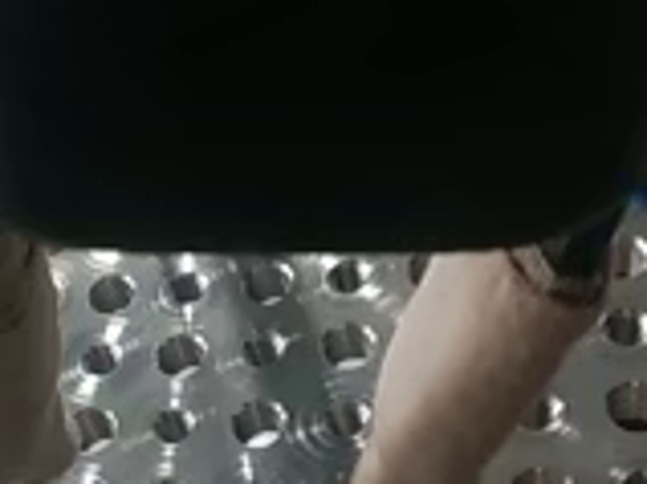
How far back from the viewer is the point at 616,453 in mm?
185

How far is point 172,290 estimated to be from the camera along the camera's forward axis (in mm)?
217

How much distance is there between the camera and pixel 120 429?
0.200m

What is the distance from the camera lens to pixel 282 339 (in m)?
0.207

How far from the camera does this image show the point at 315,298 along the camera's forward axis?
0.692ft

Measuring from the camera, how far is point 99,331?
0.213m

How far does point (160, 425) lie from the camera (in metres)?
0.200
